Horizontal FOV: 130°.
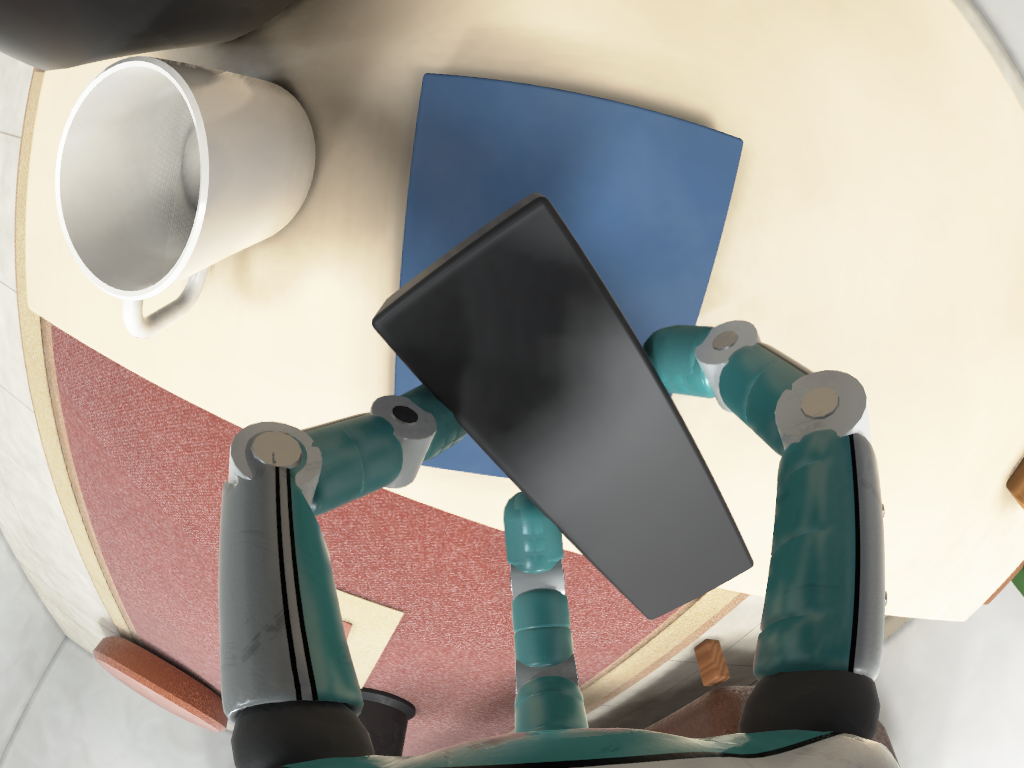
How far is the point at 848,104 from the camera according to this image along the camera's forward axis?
0.580 ft

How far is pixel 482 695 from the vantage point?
159.5 centimetres

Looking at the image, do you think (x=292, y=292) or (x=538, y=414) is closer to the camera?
(x=538, y=414)

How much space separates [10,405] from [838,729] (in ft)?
7.47

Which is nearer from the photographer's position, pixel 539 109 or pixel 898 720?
pixel 539 109

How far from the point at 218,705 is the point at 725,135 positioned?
333.1 cm

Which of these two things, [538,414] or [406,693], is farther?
[406,693]

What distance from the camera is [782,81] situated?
0.18m

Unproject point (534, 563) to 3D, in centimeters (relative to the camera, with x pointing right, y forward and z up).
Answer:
(0.7, 13.0, -5.4)

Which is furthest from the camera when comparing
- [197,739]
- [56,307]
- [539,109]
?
[197,739]

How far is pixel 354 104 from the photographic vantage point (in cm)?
19.3

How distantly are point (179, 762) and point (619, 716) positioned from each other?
3681 mm

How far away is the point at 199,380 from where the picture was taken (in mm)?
272

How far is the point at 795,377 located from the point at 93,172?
27.4 centimetres

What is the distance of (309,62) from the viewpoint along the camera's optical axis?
180 mm

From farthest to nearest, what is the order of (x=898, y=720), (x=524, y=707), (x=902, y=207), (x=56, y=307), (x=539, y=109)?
(x=898, y=720)
(x=56, y=307)
(x=902, y=207)
(x=539, y=109)
(x=524, y=707)

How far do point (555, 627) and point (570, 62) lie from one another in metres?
0.24

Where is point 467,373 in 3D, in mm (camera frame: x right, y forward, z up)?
(-11, 108, 3)

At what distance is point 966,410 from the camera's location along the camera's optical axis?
0.897 feet

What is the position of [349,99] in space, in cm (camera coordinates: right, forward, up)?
(-8.4, 19.1, 14.7)

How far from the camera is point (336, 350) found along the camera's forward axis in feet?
0.85

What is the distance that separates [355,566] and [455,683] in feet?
2.63

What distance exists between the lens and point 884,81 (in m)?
0.17
